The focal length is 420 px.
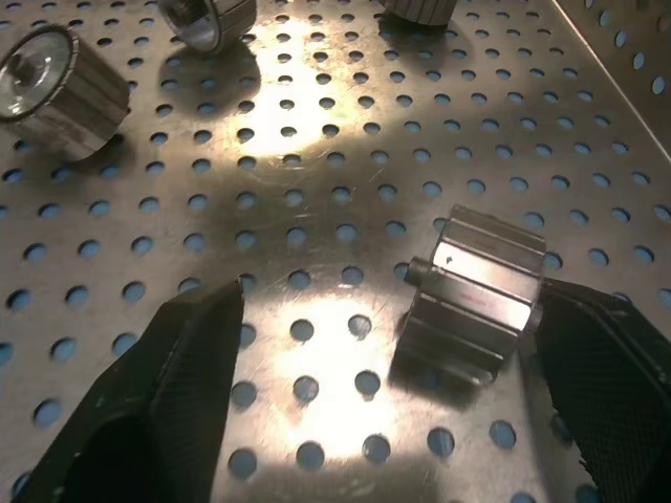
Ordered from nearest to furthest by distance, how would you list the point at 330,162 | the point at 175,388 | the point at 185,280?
1. the point at 175,388
2. the point at 185,280
3. the point at 330,162

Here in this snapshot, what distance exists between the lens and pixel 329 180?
0.13 meters

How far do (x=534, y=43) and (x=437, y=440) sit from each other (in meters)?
0.17

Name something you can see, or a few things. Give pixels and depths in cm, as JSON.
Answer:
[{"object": "roller", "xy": [477, 288], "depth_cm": 8.4}]

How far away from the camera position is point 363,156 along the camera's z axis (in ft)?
0.45

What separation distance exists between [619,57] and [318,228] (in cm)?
14.6

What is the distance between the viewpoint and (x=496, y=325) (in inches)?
3.26

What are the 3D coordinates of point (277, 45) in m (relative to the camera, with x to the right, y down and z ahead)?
(-0.025, -0.087, 0.170)

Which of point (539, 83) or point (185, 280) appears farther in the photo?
point (539, 83)

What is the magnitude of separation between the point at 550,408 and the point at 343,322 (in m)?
0.05

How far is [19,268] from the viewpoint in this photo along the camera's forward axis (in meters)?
0.11

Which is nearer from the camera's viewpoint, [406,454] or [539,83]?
[406,454]

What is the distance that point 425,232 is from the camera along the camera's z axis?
0.12 metres

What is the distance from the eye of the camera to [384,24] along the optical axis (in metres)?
0.18

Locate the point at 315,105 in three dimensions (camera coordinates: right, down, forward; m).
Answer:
(-0.008, -0.055, 0.151)

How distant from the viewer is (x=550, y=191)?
5.17 inches

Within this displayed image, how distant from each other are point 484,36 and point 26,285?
0.641 ft

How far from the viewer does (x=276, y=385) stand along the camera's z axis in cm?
9.8
